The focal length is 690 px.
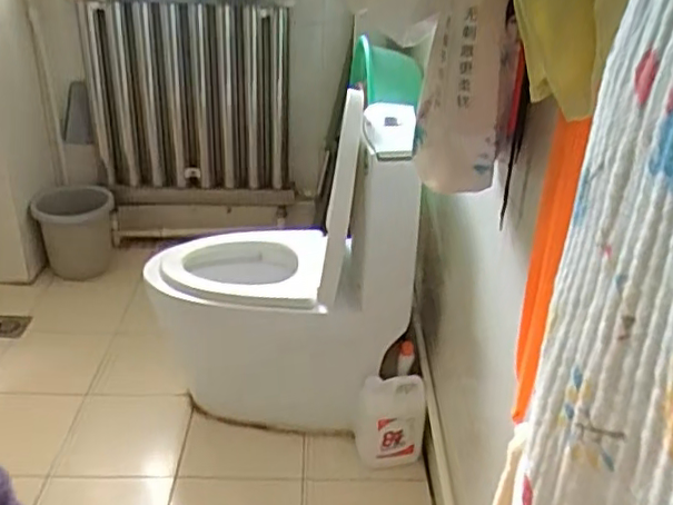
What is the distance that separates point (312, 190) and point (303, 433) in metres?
1.036

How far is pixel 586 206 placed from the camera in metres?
0.440

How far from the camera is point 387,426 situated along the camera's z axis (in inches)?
61.84

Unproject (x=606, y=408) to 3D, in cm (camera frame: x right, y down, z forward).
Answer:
(15.9, 9.2, 40.3)

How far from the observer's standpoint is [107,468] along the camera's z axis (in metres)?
1.571

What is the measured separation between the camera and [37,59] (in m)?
2.108

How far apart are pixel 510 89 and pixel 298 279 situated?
3.043ft

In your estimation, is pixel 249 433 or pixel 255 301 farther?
pixel 249 433

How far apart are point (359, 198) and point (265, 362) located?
1.550ft

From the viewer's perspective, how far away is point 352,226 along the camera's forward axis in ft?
5.378

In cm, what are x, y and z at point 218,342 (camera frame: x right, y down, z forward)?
(-29.8, 22.7, 173.5)

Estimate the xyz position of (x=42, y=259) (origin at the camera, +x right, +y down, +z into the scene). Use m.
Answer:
(-1.015, 0.025, 2.368)

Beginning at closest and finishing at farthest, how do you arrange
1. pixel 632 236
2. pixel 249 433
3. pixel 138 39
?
pixel 632 236 → pixel 249 433 → pixel 138 39

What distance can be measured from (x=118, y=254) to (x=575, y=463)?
228.6cm

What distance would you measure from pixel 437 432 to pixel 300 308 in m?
0.465

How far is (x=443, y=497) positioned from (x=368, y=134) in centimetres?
86.0

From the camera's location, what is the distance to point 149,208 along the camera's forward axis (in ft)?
7.999

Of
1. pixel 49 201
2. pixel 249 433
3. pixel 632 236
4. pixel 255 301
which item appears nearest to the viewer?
pixel 632 236

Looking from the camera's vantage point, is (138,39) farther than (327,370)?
Yes

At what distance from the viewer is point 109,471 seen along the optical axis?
5.159 feet

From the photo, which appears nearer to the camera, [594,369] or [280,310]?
[594,369]

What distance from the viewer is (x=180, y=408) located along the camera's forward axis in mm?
1783

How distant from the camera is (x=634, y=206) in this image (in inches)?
14.98
